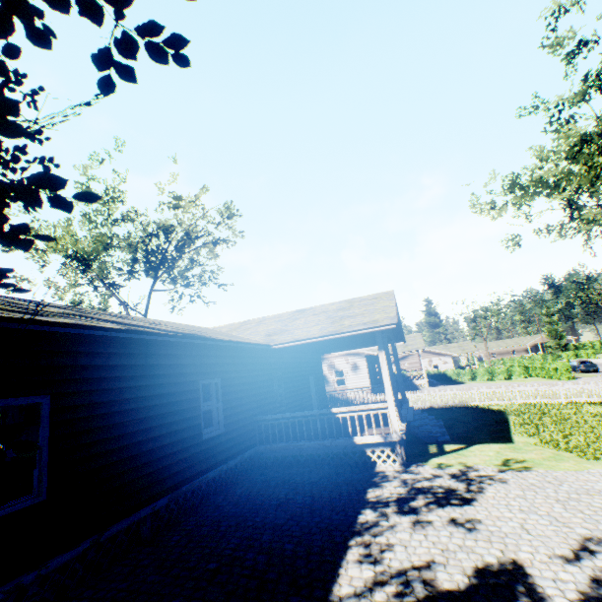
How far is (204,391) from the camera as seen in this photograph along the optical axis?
12.2m

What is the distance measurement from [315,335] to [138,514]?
6.54 metres

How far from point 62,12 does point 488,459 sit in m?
12.4

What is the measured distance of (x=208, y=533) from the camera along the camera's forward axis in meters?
6.43

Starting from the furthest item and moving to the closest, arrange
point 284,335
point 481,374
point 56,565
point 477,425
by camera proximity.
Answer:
point 481,374, point 477,425, point 284,335, point 56,565

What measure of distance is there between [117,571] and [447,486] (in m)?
7.32

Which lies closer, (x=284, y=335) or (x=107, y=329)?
(x=107, y=329)

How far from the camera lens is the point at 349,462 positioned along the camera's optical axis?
33.2 ft

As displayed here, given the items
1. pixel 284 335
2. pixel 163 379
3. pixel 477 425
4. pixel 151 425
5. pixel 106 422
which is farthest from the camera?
pixel 477 425

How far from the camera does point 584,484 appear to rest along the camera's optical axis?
24.7ft

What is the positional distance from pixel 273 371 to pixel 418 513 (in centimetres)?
821

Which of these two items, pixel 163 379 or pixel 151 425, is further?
pixel 163 379

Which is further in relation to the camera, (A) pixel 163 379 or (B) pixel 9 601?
(A) pixel 163 379

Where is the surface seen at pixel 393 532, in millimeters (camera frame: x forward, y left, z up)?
(5911, -1758, -4405)

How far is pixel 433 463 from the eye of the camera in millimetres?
9610

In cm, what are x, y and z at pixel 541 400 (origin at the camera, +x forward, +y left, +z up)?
(2020, -1562, -651)

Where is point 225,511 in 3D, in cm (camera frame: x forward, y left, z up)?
(741, 179, -499)

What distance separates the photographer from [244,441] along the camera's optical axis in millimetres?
10567

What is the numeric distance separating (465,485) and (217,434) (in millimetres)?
6818

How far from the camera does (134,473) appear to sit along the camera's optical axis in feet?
21.4

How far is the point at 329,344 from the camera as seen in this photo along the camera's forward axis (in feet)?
46.9

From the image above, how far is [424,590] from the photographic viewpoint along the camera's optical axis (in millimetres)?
4368

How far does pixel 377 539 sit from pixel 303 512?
72.8 inches
